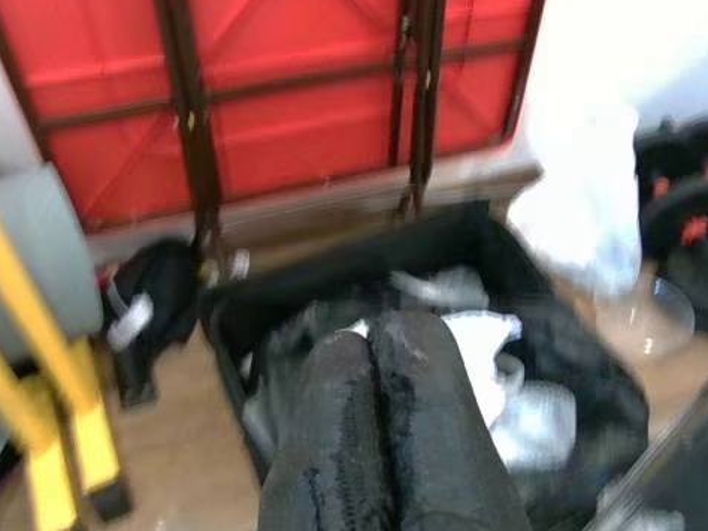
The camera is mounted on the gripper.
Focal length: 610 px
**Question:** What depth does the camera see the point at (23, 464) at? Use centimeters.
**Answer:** 91.5 cm

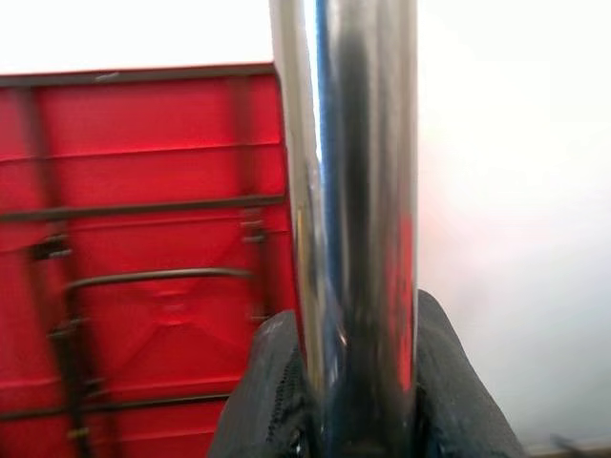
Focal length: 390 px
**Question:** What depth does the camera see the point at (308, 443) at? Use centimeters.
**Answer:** 6.1 cm

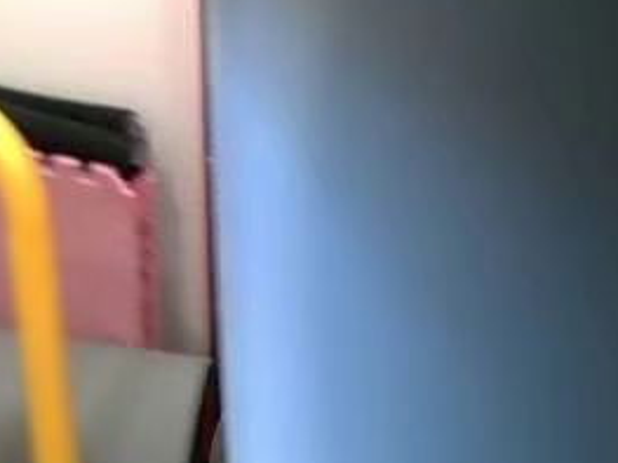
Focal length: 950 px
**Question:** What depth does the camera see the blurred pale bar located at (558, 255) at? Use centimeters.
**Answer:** 6.0 cm

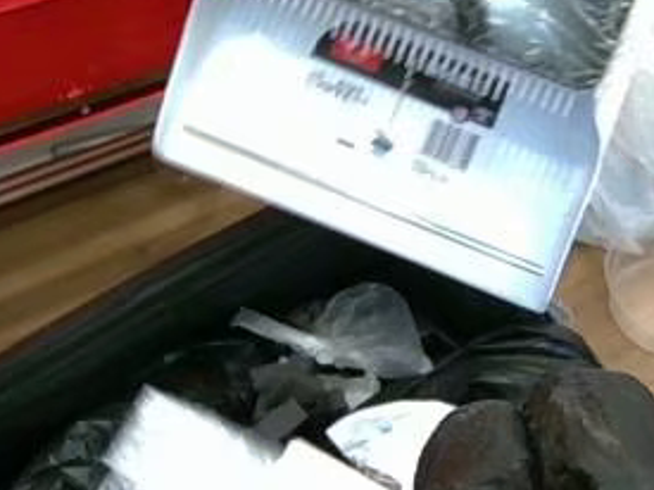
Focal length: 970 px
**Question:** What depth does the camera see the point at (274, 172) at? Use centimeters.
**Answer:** 53.0 cm

